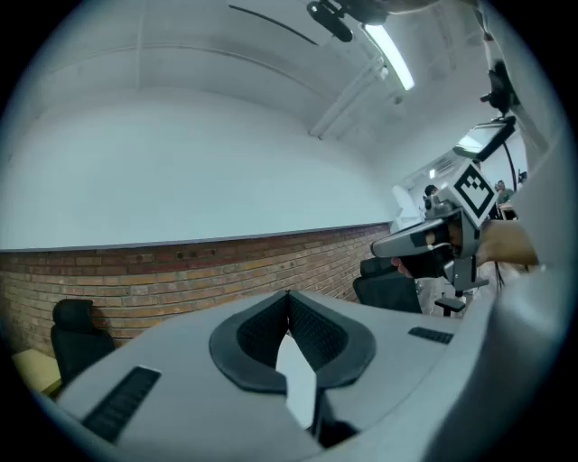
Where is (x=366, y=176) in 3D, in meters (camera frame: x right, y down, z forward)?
(1.491, -0.987, 2.288)

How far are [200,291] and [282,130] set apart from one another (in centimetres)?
169.1

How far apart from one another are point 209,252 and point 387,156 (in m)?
3.720

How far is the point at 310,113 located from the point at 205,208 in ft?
6.682

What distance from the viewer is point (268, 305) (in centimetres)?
8.2

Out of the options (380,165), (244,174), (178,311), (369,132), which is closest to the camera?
(178,311)

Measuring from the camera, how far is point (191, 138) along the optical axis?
30.01 inches

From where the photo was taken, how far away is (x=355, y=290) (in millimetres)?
1066

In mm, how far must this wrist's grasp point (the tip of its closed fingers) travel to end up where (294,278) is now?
947

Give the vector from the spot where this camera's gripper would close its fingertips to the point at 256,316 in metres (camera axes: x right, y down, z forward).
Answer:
(-0.026, -0.002, -0.040)

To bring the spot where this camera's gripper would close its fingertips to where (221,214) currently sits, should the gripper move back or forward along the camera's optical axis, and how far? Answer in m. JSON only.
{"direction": "forward", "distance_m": 0.625}

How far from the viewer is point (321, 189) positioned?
1314 millimetres

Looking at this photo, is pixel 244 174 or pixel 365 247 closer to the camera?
pixel 244 174

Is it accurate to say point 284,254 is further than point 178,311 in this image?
Yes

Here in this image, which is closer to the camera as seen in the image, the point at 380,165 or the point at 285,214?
the point at 285,214

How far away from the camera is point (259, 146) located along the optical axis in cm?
108.1

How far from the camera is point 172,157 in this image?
654 mm

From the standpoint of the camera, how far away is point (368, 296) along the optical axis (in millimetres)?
982

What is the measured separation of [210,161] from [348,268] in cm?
156.1

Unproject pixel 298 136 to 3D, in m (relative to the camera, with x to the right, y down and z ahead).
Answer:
(0.134, -1.125, 1.486)

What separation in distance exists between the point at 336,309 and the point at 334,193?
1.501 m

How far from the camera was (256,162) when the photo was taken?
1002mm

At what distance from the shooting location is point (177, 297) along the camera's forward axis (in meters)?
0.583

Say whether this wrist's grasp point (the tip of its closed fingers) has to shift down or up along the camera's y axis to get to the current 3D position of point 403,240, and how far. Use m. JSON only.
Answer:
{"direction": "up", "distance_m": 0.038}

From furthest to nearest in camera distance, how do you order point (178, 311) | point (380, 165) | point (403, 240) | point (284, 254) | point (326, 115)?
1. point (380, 165)
2. point (326, 115)
3. point (284, 254)
4. point (178, 311)
5. point (403, 240)

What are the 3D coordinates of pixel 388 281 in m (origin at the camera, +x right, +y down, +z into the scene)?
(0.824, 0.431, 0.921)

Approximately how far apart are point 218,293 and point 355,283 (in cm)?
108.5
